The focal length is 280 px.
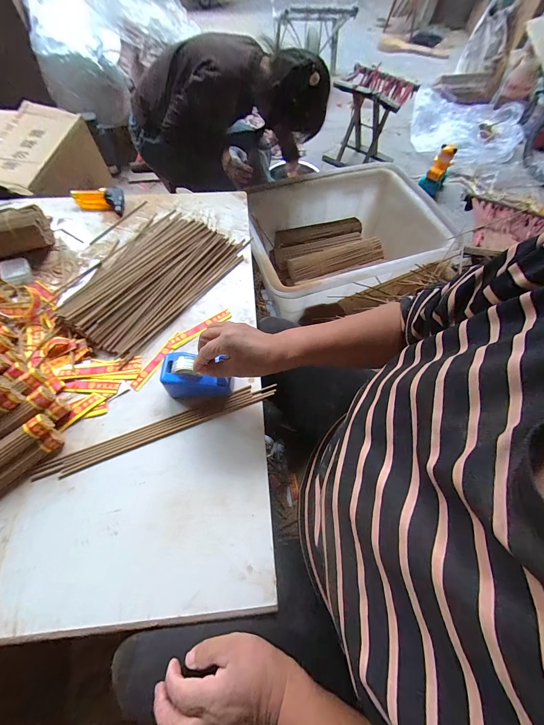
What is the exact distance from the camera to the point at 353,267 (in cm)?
90.8

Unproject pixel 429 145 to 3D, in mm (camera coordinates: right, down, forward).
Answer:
(817, -1125, 1468)

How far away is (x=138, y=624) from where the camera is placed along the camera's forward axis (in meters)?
0.32

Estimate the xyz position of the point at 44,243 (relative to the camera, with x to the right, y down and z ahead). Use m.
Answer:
(-0.446, -0.233, 0.554)

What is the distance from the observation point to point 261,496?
1.254 ft

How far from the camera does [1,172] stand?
0.71 meters

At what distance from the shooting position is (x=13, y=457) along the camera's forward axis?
1.220ft

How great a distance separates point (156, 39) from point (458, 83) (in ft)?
5.71

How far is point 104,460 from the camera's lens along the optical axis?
1.298 ft

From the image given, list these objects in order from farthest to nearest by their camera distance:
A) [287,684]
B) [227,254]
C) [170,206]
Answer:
1. [170,206]
2. [227,254]
3. [287,684]

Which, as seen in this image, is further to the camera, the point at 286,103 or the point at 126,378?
the point at 286,103

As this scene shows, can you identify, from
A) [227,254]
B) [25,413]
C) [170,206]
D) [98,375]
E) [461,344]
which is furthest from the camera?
[170,206]

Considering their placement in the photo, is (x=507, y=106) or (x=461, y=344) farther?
(x=507, y=106)

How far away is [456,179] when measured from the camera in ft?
4.47

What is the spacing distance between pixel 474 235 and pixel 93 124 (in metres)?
1.57

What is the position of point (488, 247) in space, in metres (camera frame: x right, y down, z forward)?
(0.590, -0.313, 0.773)

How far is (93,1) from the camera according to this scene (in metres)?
1.24

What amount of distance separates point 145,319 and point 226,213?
1.018 ft

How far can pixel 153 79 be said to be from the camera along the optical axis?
77.2 centimetres

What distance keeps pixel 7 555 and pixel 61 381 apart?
0.747ft

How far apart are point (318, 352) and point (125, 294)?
1.184 feet

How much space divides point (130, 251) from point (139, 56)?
1321 millimetres

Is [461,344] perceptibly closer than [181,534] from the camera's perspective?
Yes
